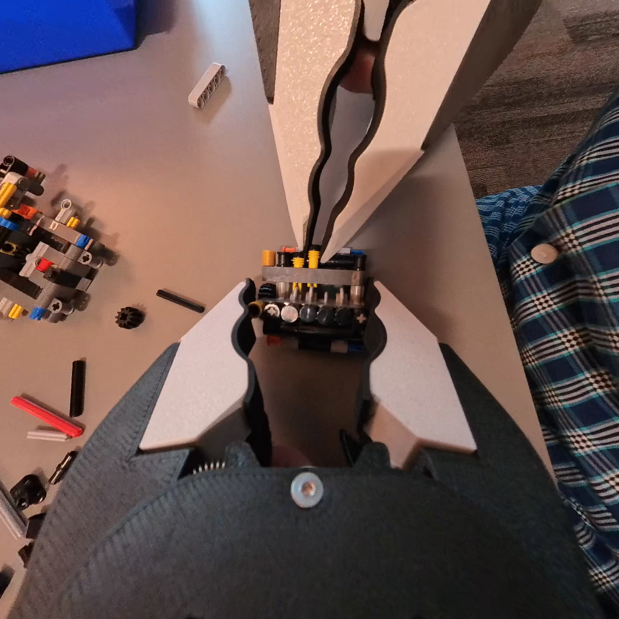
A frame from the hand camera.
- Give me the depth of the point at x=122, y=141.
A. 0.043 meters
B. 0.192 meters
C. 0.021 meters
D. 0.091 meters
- B. 0.192 meters
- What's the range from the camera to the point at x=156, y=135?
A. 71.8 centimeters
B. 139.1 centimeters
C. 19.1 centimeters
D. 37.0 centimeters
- C. 19.1 centimeters
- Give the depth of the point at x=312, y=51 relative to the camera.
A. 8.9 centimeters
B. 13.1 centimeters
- A. 8.9 centimeters
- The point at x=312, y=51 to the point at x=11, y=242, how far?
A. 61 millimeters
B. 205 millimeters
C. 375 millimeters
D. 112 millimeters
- B. 205 millimeters
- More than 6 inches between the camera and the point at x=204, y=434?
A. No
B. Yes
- A. No
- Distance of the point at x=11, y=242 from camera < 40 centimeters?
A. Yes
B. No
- A. Yes
